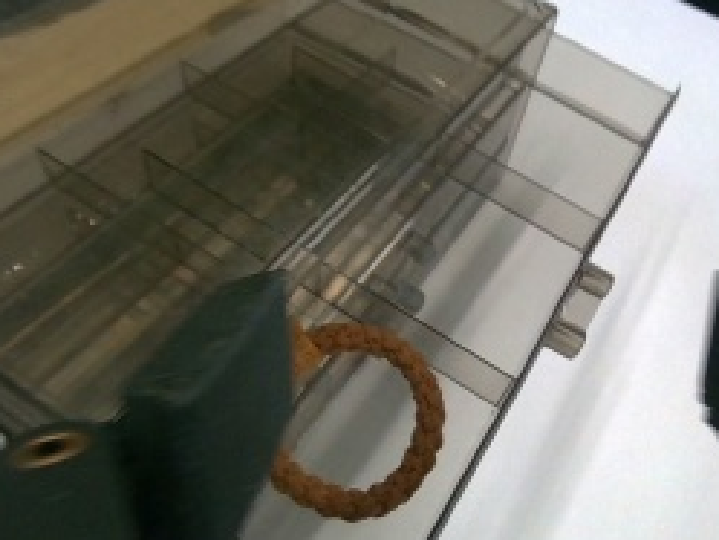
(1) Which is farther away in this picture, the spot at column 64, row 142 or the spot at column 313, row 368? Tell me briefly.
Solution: The spot at column 64, row 142 is farther.
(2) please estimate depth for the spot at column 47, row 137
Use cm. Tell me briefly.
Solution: The camera is 24.2 centimetres from the spot at column 47, row 137.
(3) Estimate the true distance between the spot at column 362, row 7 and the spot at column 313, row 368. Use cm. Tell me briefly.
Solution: Estimated: 16.8 centimetres.
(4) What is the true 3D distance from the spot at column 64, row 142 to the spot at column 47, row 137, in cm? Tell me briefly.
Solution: They're about 0.7 centimetres apart.
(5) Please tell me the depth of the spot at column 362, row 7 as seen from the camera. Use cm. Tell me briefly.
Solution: 27.1 centimetres from the camera.
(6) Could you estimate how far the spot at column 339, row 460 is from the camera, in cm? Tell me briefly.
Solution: 24.0 centimetres or so.
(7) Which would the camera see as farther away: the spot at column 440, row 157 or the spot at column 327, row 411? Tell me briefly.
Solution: the spot at column 327, row 411
